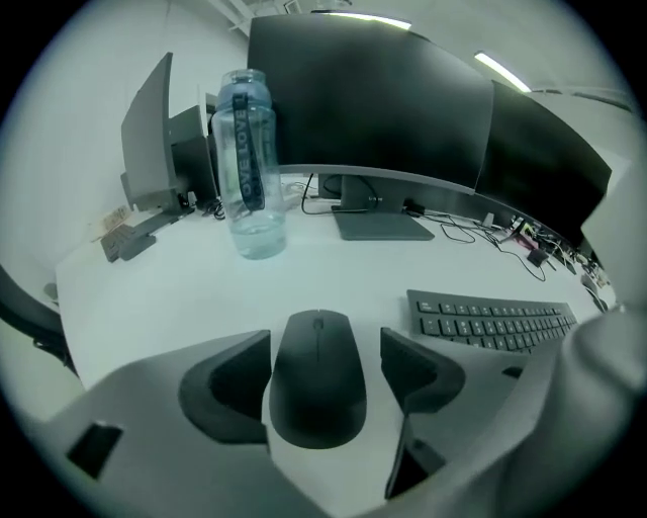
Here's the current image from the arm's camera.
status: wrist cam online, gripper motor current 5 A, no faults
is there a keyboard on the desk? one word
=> Yes
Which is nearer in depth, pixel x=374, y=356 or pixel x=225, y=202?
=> Pixel x=374, y=356, by the look of it.
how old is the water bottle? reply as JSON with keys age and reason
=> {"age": null, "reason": "can't tell the bottle's age from a photo"}
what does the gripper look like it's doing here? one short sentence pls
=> It seems to be lining up to grasp the dark computer mouse between its jaws.
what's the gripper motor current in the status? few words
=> 5 A
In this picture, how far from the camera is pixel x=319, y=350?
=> Pixel x=319, y=350 sits about 9.5 centimeters away.
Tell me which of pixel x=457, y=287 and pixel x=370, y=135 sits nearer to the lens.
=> Pixel x=457, y=287 sits closer.
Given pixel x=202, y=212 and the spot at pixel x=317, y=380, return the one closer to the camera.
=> Should be the spot at pixel x=317, y=380.
